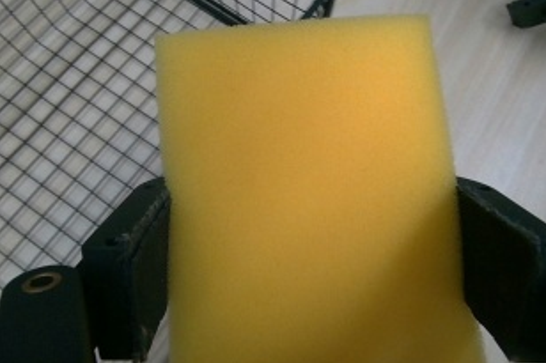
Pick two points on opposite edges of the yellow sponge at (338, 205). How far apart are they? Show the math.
Real size: about 6.2 cm
Edges: (172, 213), (454, 200)
Size in the image = sqrt((454 - 172)^2 + (213 - 200)^2) = 282 px
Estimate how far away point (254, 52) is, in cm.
8.1
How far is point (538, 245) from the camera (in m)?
0.064
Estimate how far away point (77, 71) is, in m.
0.233
